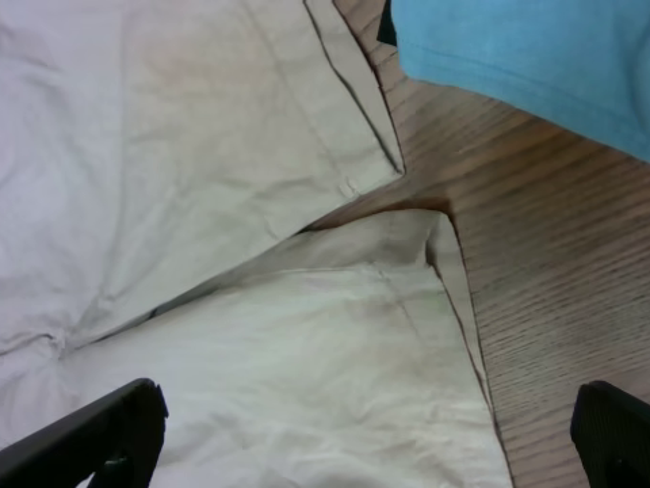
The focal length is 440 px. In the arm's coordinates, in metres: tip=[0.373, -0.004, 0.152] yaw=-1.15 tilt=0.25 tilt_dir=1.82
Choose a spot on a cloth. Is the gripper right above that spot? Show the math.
Cloth: at (630, 69)
Where the gripper would land: (442, 199)
Error right in the image ~ 0.075 m
Error up in the image ~ 0.067 m
Image right, in the arm's axes = (cos(yaw), sin(yaw)) = (cos(-1.15), sin(-1.15)) = (0.408, -0.913)
Image up, in the arm's axes = (-sin(yaw), cos(yaw)) = (0.913, 0.408)
Move = error right * image right + error up * image up = 0.075 * (0.408, -0.913) + 0.067 * (0.913, 0.408) = (0.092, -0.041) m
Goal = tip + move = (0.373, -0.004) + (0.092, -0.041) = (0.465, -0.045) m
Length of the move = sqrt(0.092**2 + (-0.041)**2) = 0.101 m
Lined up (within 0.02 m)? 0.101 >= 0.02, so no
